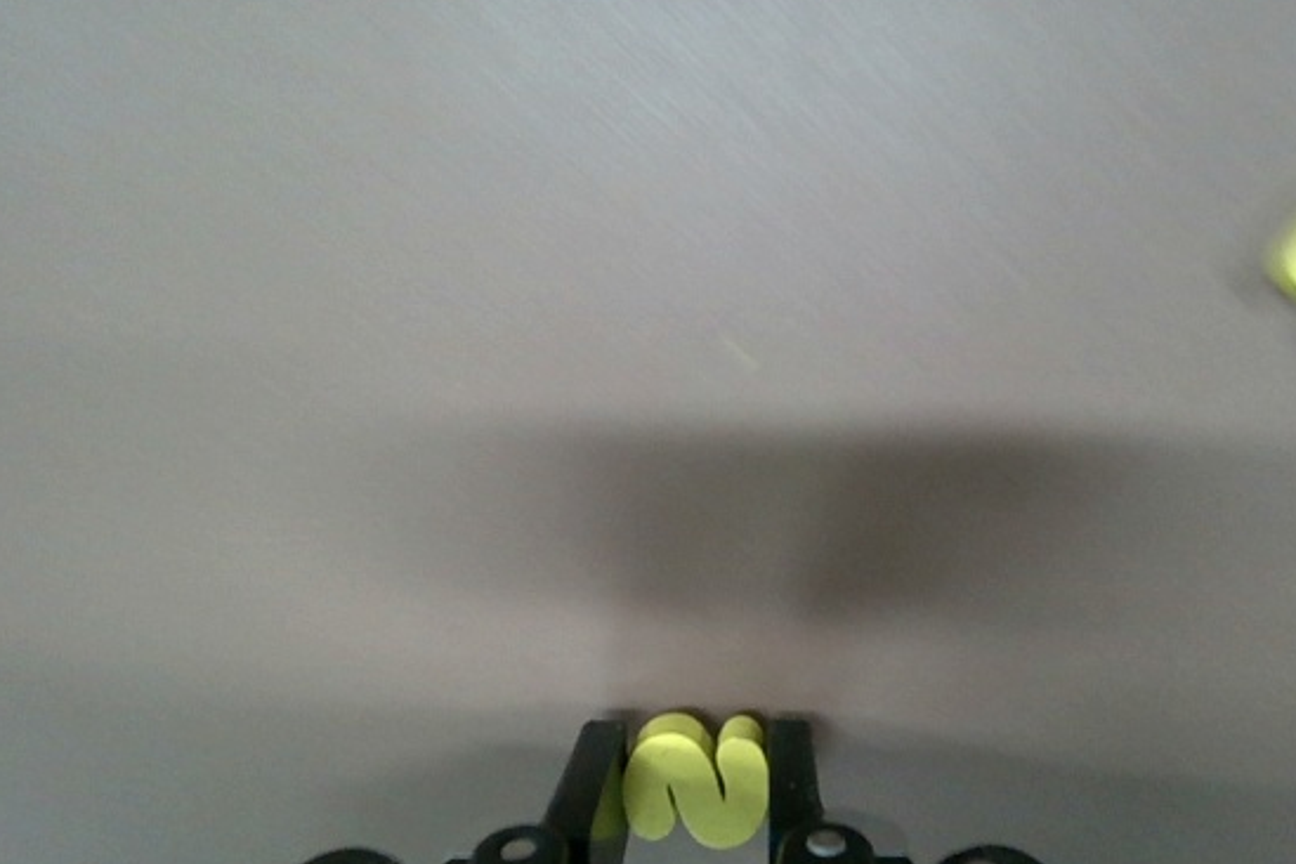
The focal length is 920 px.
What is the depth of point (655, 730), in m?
0.155
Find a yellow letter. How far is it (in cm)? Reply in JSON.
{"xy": [666, 766], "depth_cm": 15.1}
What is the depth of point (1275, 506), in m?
0.149
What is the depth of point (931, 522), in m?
0.154
